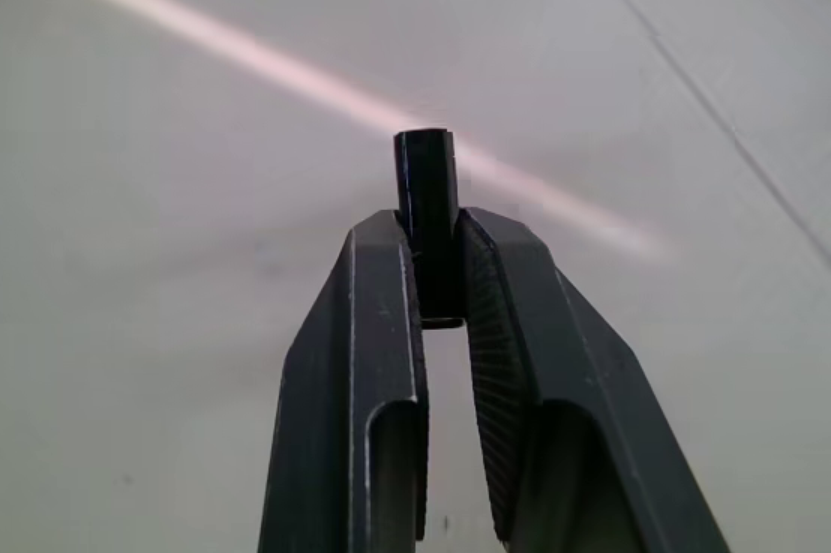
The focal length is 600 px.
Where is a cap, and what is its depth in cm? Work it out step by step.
Pixel: (426, 195)
Opposite edges: (422, 128), (438, 320)
Span in the image = sqrt((438 - 422)^2 + (320 - 128)^2) = 193 px
Real span ≈ 3.3 cm
Depth = focal length * real span / span in the image = 600 * 3.3 / 193 = 10.3 cm
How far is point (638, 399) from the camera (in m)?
0.06
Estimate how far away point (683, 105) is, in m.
0.27
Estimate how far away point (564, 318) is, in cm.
6.7
